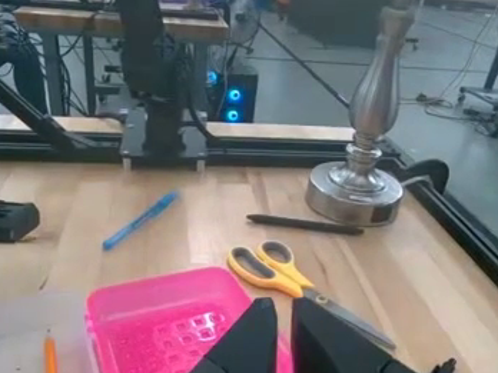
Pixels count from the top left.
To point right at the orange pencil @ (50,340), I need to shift 6.6 in to the left and 5.9 in down.
